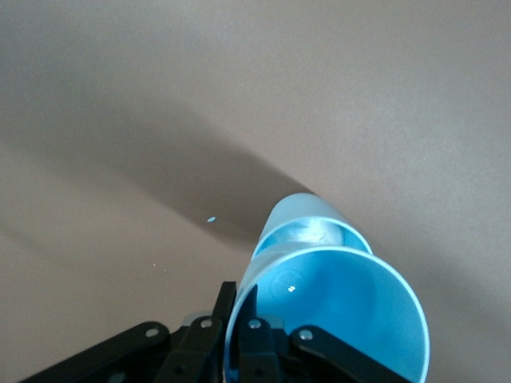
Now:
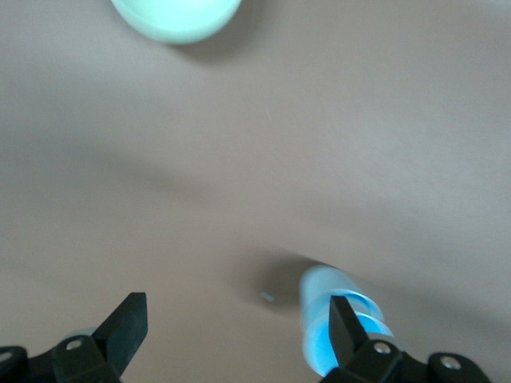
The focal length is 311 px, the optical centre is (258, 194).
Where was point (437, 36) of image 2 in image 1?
out of view
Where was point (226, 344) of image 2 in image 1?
[136, 269]
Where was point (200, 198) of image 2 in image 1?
[135, 29]
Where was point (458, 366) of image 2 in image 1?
on the gripper
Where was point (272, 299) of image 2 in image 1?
[214, 221]
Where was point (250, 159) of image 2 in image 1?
out of view
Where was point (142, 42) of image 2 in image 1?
out of view
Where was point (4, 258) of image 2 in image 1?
out of view
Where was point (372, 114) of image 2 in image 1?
out of view
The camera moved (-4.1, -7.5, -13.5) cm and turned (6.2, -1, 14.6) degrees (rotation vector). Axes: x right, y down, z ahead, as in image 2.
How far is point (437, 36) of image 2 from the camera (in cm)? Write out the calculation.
In image 1: out of view, so can't triangulate
Depth ~ 33.4 cm
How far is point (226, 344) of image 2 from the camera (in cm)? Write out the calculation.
In image 1: (136, 269)
Lens distortion: small
With the camera's turn undone = (136, 269) rotated by (-6.2, 1, -14.6) degrees = (166, 334)
Disparity in x = 166 - 226 = -60 px
Pixels from centre = 166 - 258 = -92 px
Depth = (focal length * move right - pixels from centre * move ahead) / disparity = (311 * (-4.1) - (-92) * (-13.5)) / (-60) = (-1275.1 - 1242) / (-60) = -2517.1 / (-60) = 42.0 cm
